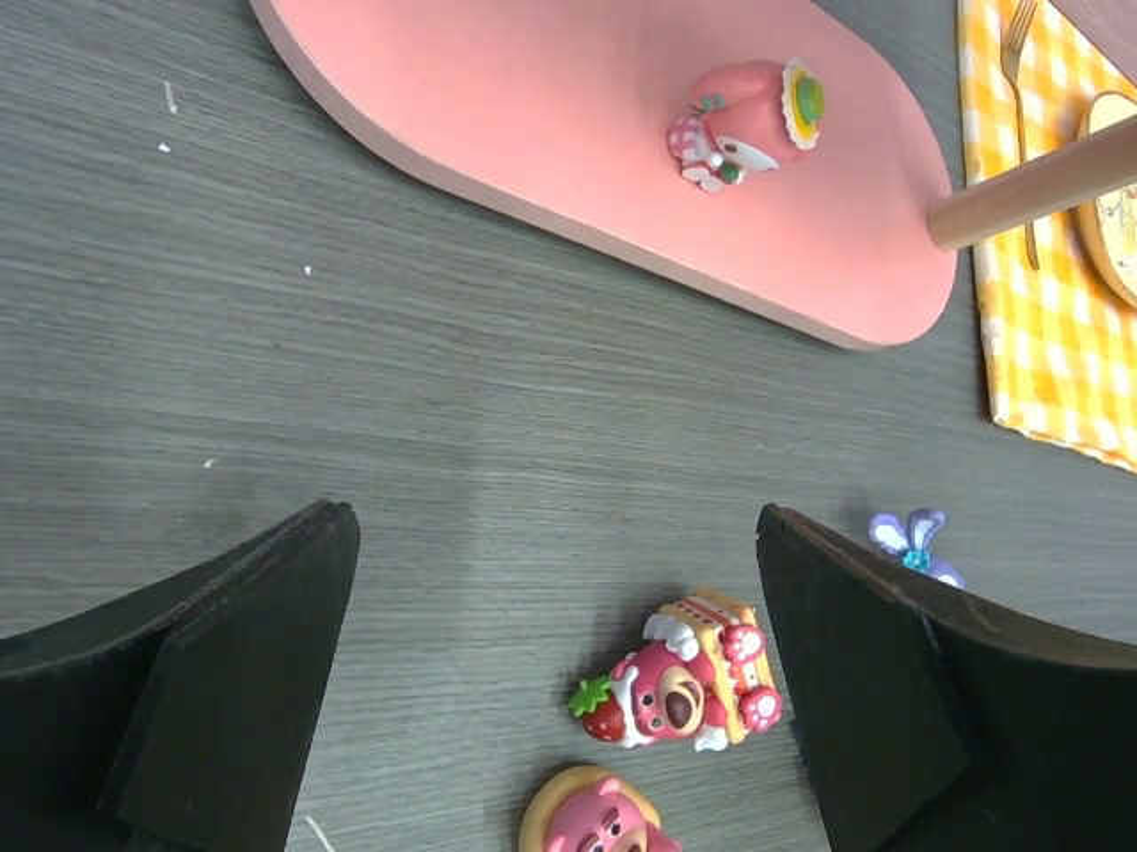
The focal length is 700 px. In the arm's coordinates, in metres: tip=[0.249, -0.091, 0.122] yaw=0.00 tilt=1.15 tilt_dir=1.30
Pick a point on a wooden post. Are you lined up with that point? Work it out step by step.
Wooden post: pixel (1091, 167)
Where the gripper would land if it went straight down: (392, 535)
Offset right in the image ≈ 0.293 m
Offset up in the image ≈ 0.174 m
Image right, in the arm's axes = (cos(yaw), sin(yaw)) = (cos(0.00), sin(0.00)) = (1.000, 0.000)
Image up, in the arm's axes = (-sin(yaw), cos(yaw)) = (0.000, 1.000)
Move = offset right × image right + offset up × image up = 0.293 × (1.000, 0.000) + 0.174 × (0.000, 1.000) = (0.293, 0.174) m
Goal = tip + move = (0.249, -0.091) + (0.293, 0.174) = (0.542, 0.083) m
Distance to move = √(0.293² + 0.174²) = 0.341 m
Lined up (within 0.02 m)? 0.341 ≥ 0.02, so no
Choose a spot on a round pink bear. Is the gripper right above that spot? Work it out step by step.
Round pink bear: pixel (597, 817)
Where the gripper would land if it went straight down: (392, 535)
Offset right in the image ≈ 0.065 m
Offset up in the image ≈ -0.094 m
Image right, in the arm's axes = (cos(yaw), sin(yaw)) = (cos(0.00), sin(0.00)) = (1.000, 0.000)
Image up, in the arm's axes = (-sin(yaw), cos(yaw)) = (0.000, 1.000)
Move = offset right × image right + offset up × image up = 0.065 × (1.000, 0.000) + (-0.094) × (0.000, 1.000) = (0.065, -0.094) m
Goal = tip + move = (0.249, -0.091) + (0.065, -0.094) = (0.314, -0.185) m
Distance to move = √(0.065² + (-0.094)²) = 0.114 m
Lined up (within 0.02 m)? 0.114 ≥ 0.02, so no
